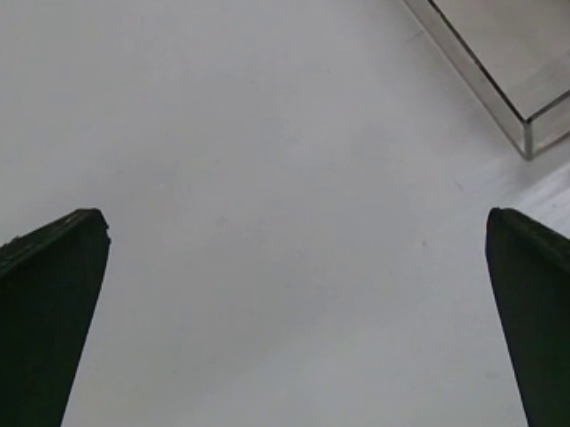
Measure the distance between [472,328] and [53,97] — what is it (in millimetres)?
303

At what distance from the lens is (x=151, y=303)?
374 millimetres

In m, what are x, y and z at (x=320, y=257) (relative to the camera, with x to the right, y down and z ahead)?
(0.019, 0.023, 0.343)

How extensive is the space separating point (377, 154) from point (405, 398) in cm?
12.4

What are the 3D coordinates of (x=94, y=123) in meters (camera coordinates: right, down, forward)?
(-0.122, -0.058, 0.412)

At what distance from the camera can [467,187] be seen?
322mm

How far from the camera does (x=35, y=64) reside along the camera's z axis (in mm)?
440

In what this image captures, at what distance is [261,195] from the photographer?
1.186 ft

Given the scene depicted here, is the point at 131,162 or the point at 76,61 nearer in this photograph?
the point at 131,162

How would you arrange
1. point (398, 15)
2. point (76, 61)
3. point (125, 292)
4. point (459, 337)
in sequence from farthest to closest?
point (76, 61) → point (125, 292) → point (398, 15) → point (459, 337)

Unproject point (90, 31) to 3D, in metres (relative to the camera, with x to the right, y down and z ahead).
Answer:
(-0.131, -0.123, 0.428)

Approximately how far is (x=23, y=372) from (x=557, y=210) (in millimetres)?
260

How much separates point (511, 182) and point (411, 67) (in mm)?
83

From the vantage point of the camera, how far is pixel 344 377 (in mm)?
328

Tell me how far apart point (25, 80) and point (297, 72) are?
200 mm

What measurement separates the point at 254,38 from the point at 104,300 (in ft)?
0.59

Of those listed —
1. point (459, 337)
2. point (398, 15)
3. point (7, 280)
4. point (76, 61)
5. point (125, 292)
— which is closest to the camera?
point (7, 280)

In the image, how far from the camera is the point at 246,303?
1.161ft

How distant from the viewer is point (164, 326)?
0.37 metres

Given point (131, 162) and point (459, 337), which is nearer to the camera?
point (459, 337)

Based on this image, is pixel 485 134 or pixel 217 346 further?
pixel 217 346

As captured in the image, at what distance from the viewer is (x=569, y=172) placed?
0.30 metres

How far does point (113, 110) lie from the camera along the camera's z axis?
1.342ft
